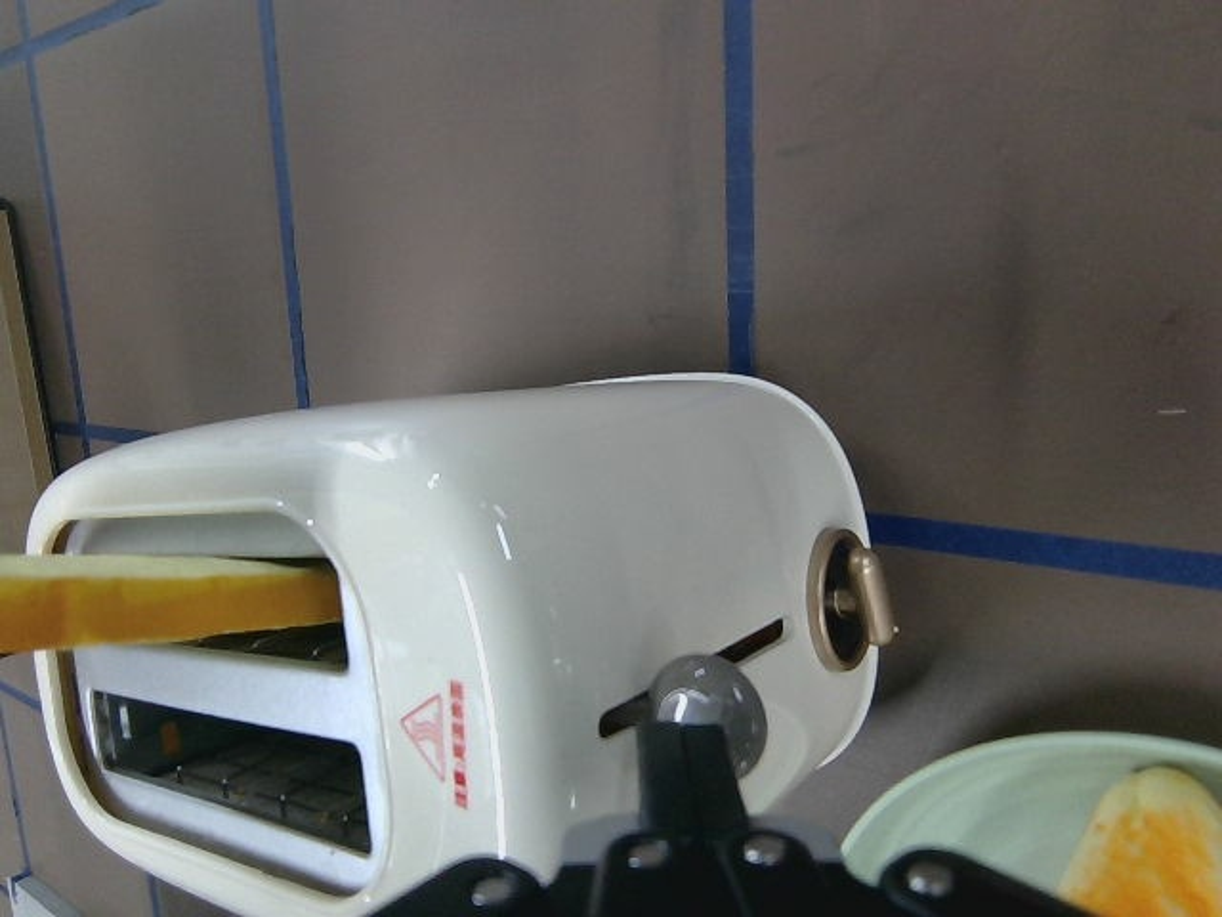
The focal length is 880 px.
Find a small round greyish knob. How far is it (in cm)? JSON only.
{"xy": [697, 688], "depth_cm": 16.3}
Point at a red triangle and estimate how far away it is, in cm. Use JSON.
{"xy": [422, 725], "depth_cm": 17.3}
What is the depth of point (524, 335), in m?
0.357
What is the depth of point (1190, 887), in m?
0.220
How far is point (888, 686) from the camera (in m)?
0.294
